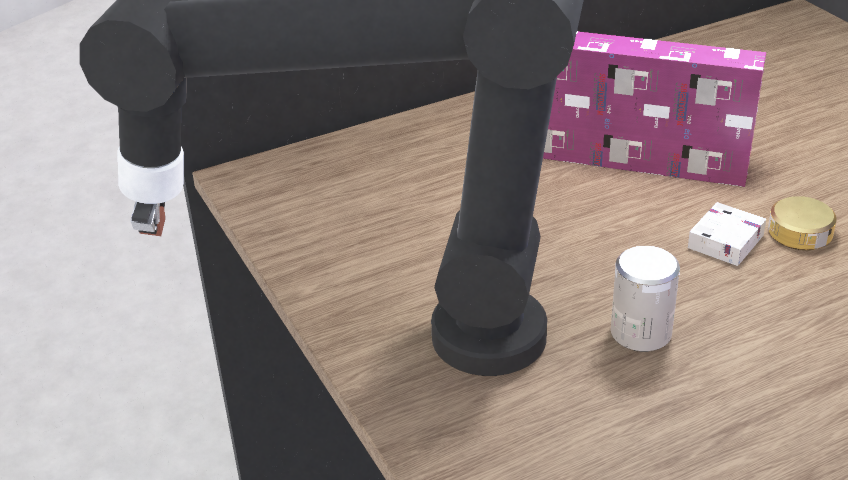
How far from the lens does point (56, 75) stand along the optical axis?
404.8 cm

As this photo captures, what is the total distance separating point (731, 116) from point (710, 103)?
3.5cm

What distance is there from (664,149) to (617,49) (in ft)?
0.54

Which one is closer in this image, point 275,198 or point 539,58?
point 539,58

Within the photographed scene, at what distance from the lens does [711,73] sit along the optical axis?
1581 millimetres

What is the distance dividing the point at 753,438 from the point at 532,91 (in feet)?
1.50

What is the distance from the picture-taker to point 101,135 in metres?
3.70

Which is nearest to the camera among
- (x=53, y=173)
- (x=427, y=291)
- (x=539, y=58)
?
(x=539, y=58)

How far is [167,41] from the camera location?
1189 millimetres

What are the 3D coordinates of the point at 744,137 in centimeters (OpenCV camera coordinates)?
(44.9, -14.4, 162.1)

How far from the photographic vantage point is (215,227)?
1846mm

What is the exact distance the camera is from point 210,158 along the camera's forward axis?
1.77 metres

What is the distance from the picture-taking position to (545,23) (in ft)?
3.59

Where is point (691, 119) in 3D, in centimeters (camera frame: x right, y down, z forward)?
(37.7, -17.0, 163.1)

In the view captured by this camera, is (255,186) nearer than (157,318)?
Yes

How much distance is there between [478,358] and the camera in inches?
53.03

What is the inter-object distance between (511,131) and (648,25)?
3.118 ft
